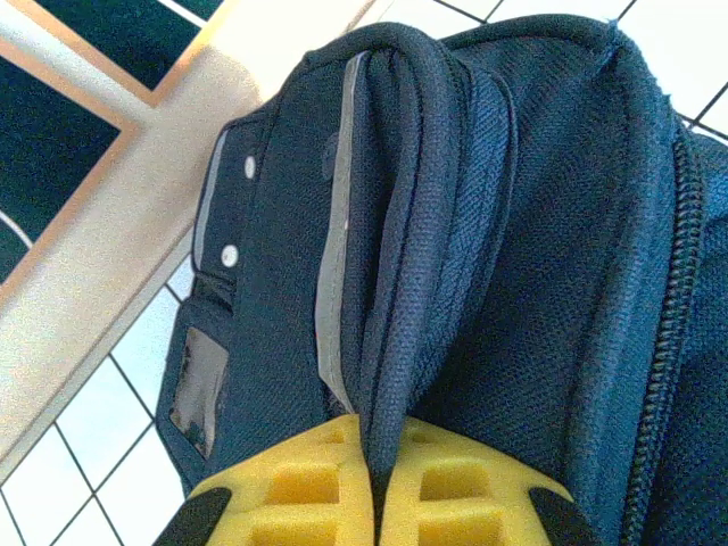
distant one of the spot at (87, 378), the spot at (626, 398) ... The spot at (87, 378)
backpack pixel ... (523, 228)
